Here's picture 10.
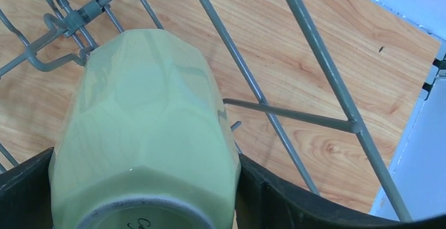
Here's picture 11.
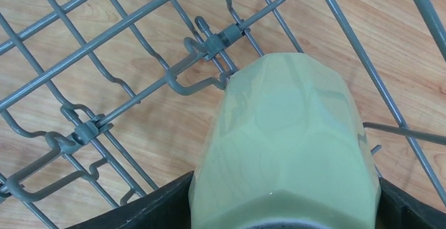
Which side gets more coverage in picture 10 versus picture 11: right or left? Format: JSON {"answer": "right"}
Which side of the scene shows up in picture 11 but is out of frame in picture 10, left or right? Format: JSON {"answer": "left"}
